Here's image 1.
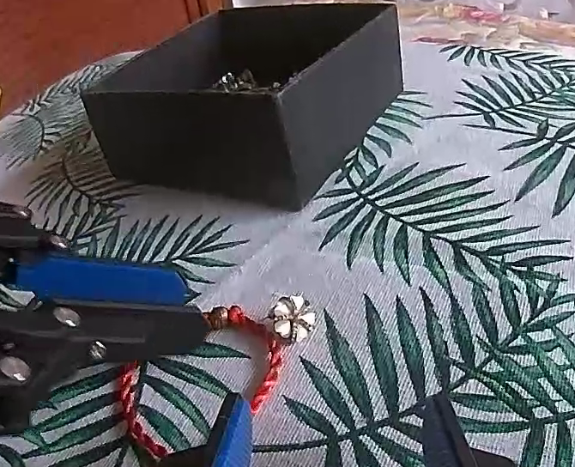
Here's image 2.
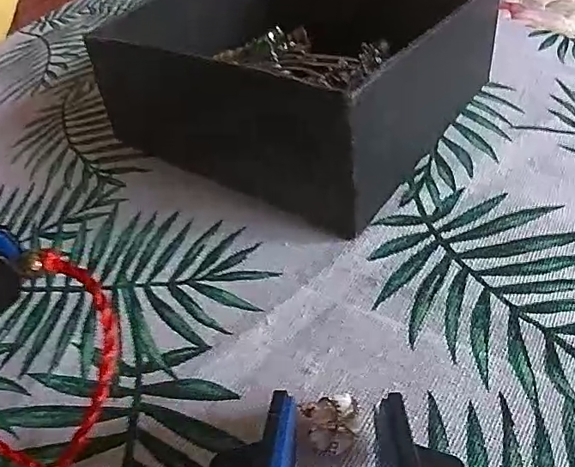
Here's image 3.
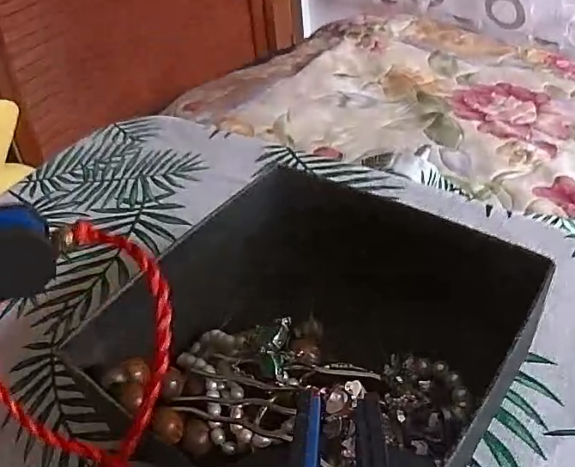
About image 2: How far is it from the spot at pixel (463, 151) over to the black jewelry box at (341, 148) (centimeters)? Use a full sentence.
In the real scene, the spot at pixel (463, 151) and the black jewelry box at (341, 148) are separated by 7.8 cm, point to point.
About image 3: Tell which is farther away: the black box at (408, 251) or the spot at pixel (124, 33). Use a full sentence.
Given the black box at (408, 251) and the spot at pixel (124, 33), the farther one from the lens is the spot at pixel (124, 33).
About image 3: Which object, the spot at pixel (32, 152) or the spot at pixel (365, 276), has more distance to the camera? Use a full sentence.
Between the spot at pixel (365, 276) and the spot at pixel (32, 152), the one that lies farther from the camera is the spot at pixel (32, 152).
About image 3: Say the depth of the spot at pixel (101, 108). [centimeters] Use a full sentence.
The distance from the camera to the spot at pixel (101, 108) is 99.8 cm.
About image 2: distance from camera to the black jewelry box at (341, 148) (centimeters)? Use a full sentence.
From the lens, the black jewelry box at (341, 148) is about 14.8 cm away.
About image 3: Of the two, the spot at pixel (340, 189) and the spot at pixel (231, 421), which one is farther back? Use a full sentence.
Of the two, the spot at pixel (340, 189) and the spot at pixel (231, 421), the farther is the spot at pixel (340, 189).
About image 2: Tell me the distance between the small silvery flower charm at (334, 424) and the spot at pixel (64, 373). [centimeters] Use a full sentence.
distance from the small silvery flower charm at (334, 424) to the spot at pixel (64, 373) is roughly 8.6 cm
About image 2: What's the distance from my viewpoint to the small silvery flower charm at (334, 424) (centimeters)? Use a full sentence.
From where the picture was taken, the small silvery flower charm at (334, 424) is about 12.1 cm away.
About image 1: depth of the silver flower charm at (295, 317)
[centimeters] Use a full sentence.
Looking through the camera, the silver flower charm at (295, 317) is about 17.3 cm away.
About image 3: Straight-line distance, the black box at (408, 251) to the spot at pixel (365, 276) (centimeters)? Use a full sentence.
The segment joining the black box at (408, 251) and the spot at pixel (365, 276) has a length of 2.6 cm.
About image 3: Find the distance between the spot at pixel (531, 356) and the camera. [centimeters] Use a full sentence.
The range from the camera to the spot at pixel (531, 356) is 20.4 cm.
